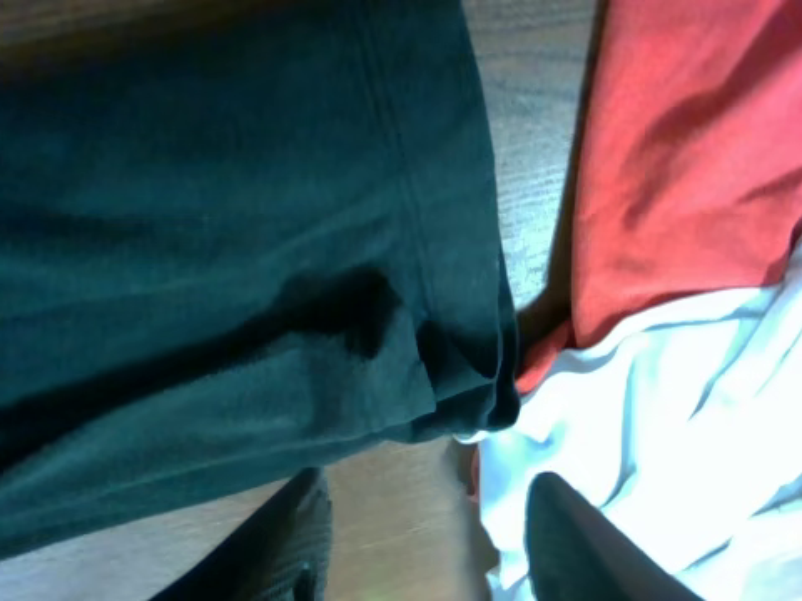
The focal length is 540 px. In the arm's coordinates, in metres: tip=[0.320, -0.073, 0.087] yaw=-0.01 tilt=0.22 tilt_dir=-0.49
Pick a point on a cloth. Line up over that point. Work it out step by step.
Cloth: at (206, 303)
Spot straight below the gripper: (371, 268)
Error right in the picture ≈ -0.051 m
Error up in the picture ≈ -0.008 m
Picture right, in the arm's axes = (cos(yaw), sin(yaw)) = (cos(-0.01), sin(-0.01)) = (1.000, -0.010)
Picture up, in the arm's axes = (-sin(yaw), cos(yaw)) = (0.010, 1.000)
Move = error right × picture right + error up × picture up = -0.051 × (1.000, -0.010) + (-0.008) × (0.010, 1.000) = (-0.051, -0.007) m
Target = tip + move = (0.320, -0.073) + (-0.051, -0.007) = (0.269, -0.080) m
Length of the move = √((-0.051)² + (-0.007)²) = 0.051 m
Lined up to begin with (within 0.02 m)? 0.051 ≥ 0.02, so no
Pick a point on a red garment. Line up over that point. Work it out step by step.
Red garment: at (737, 82)
Spot straight below the gripper: (371, 268)
Error right in the picture ≈ 0.105 m
Error up in the picture ≈ 0.055 m
Picture right, in the arm's axes = (cos(yaw), sin(yaw)) = (cos(-0.01), sin(-0.01)) = (1.000, -0.010)
Picture up, in the arm's axes = (-sin(yaw), cos(yaw)) = (0.010, 1.000)
Move = error right × picture right + error up × picture up = 0.105 × (1.000, -0.010) + 0.055 × (0.010, 1.000) = (0.106, 0.054) m
Target = tip + move = (0.320, -0.073) + (0.106, 0.054) = (0.426, -0.019) m
Length of the move = √(0.106² + 0.054²) = 0.119 m
Lined up to begin with (within 0.02 m)? 0.119 ≥ 0.02, so no
